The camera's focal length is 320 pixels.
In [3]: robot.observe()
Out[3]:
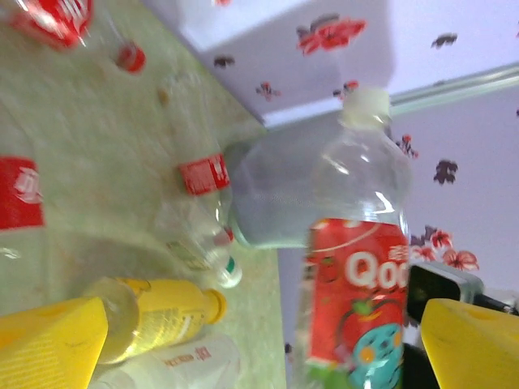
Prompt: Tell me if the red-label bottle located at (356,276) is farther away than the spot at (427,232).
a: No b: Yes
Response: a

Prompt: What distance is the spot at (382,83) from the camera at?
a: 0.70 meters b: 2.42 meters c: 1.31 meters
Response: a

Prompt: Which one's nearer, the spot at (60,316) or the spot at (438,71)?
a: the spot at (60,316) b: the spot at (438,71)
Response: a

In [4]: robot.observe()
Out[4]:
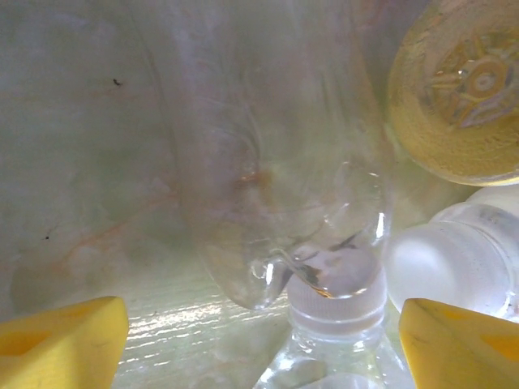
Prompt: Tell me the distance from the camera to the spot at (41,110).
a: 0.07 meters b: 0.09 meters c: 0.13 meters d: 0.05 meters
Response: b

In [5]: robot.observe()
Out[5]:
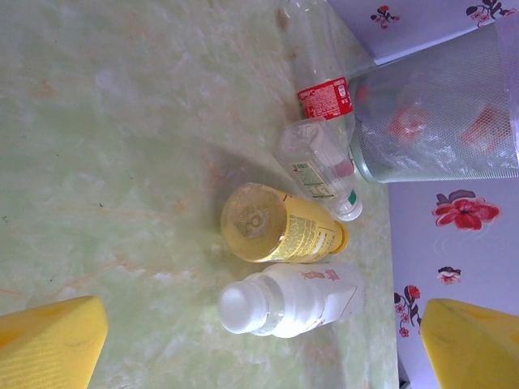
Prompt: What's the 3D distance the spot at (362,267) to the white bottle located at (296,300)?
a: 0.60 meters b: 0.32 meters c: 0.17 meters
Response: b

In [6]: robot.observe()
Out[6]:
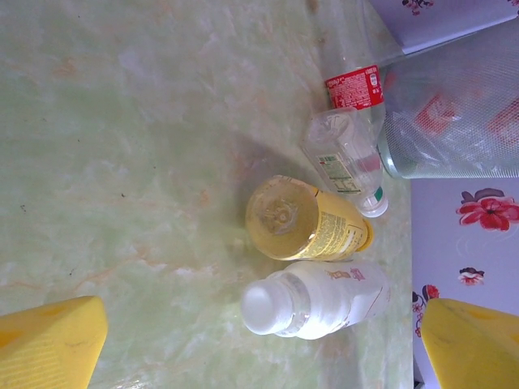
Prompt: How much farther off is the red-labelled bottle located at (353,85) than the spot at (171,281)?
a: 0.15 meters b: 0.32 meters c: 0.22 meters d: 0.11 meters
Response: a

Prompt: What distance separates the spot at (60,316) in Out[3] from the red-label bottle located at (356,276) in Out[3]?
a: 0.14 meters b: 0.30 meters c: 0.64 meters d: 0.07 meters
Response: a

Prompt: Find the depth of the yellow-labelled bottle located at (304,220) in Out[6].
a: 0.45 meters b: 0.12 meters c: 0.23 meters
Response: c

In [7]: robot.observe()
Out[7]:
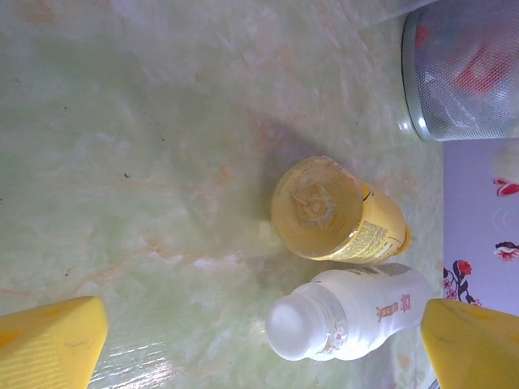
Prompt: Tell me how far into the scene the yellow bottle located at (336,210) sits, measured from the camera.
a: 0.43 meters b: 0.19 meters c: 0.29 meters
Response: b

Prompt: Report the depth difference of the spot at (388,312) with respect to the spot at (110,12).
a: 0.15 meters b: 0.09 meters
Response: b

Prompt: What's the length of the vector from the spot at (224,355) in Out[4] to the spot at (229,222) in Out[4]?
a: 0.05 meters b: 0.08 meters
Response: a

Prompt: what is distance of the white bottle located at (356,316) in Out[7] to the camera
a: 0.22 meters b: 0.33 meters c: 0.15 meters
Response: a

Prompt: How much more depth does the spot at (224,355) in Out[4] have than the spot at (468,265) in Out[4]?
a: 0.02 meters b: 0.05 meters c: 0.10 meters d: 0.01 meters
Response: a

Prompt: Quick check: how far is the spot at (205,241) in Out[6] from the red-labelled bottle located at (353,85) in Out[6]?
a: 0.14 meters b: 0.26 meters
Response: b

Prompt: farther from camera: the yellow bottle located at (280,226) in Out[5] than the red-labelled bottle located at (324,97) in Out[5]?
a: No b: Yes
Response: a

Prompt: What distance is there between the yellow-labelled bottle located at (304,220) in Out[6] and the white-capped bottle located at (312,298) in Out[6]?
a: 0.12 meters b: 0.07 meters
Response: b

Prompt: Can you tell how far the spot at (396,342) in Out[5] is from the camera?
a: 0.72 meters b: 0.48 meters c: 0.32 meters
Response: a

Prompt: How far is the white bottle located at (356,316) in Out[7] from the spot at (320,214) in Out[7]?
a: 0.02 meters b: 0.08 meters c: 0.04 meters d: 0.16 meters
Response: b

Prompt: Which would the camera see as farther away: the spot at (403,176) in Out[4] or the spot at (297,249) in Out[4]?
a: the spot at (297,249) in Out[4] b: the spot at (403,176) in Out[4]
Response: b

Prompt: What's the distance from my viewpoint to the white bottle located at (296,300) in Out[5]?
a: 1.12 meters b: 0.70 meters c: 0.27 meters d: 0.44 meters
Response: c

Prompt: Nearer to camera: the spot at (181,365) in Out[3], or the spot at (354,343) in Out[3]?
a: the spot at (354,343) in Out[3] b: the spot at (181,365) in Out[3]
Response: a

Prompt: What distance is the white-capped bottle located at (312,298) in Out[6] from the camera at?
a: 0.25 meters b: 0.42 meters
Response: a

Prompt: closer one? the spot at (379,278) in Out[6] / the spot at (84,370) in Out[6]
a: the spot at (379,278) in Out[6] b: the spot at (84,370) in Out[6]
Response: b

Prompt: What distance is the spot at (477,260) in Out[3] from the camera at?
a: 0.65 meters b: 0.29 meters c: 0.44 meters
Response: a

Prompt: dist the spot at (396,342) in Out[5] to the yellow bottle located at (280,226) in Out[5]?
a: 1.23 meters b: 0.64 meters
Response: b

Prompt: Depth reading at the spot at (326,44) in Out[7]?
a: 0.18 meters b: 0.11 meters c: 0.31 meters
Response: c

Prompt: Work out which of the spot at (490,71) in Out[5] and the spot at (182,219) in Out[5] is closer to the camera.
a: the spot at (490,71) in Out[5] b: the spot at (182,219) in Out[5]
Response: b

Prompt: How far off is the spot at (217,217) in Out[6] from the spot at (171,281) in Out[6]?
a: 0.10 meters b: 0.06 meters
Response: b

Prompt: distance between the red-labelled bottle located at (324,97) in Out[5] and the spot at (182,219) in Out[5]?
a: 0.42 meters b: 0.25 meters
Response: b

